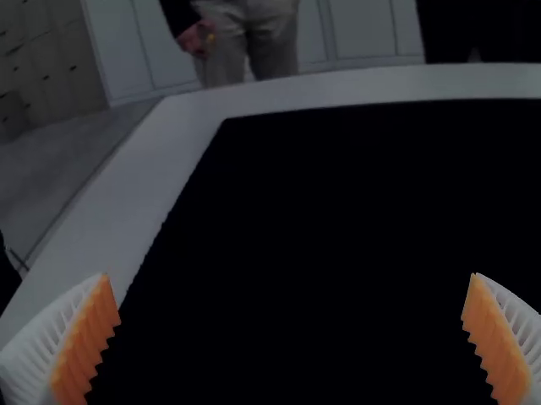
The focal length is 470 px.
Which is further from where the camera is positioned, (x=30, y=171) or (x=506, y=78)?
(x=30, y=171)

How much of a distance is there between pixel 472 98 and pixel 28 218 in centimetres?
254.2

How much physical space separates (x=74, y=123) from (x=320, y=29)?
2354 mm

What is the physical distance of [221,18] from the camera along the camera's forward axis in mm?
1332

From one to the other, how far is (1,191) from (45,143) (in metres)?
0.798

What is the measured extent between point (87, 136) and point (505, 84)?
130.51 inches

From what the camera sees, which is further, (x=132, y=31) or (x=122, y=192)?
(x=132, y=31)

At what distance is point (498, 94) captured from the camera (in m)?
0.767

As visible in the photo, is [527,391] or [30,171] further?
[30,171]

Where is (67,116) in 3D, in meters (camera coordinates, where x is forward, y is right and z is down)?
(3.935, -2.211, -0.924)

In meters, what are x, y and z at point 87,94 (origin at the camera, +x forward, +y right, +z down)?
(3.822, -1.934, -1.092)

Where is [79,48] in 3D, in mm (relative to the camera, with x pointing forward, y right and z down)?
(3551, -1958, -1476)

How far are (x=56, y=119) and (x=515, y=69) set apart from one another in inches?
166.14

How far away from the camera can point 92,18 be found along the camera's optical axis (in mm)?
3364

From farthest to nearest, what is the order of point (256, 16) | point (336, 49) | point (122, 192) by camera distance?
point (336, 49)
point (256, 16)
point (122, 192)

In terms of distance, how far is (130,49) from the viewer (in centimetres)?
352.3

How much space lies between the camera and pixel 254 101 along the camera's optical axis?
0.909 meters

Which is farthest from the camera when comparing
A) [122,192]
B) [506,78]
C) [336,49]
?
[336,49]

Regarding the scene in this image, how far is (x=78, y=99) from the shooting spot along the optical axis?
384.8cm

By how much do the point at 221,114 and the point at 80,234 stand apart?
397 millimetres

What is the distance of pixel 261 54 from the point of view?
148.0 centimetres

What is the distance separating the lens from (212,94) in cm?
101.4

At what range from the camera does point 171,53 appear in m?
3.514
